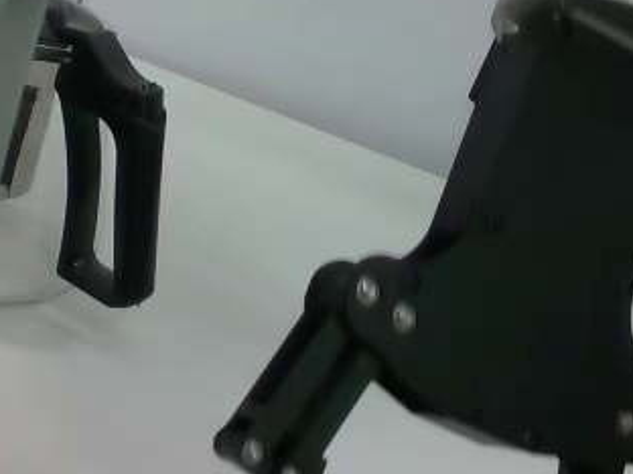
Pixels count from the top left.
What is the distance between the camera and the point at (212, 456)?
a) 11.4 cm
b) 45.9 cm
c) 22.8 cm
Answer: b
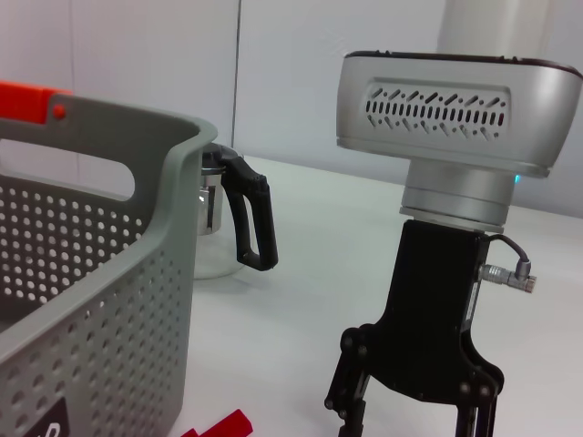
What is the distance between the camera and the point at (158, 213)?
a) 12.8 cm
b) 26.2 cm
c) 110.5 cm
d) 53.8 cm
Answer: b
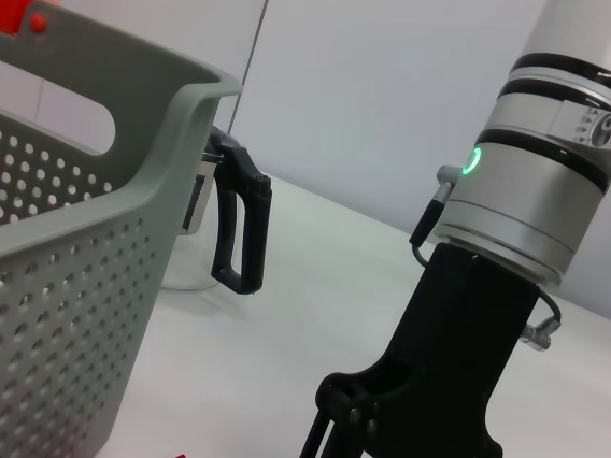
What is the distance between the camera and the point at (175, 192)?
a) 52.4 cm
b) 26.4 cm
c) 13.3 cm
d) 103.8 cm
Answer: b
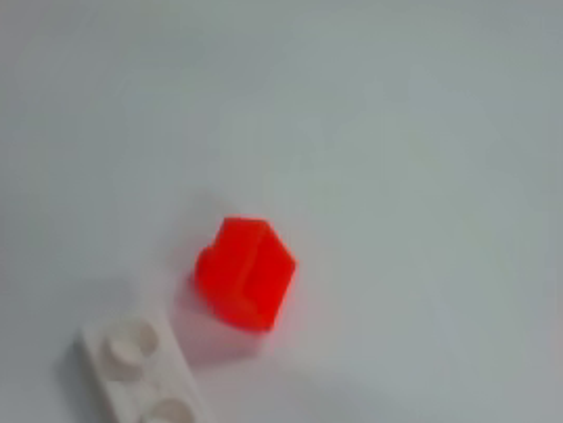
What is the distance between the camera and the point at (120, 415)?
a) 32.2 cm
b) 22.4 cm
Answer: b
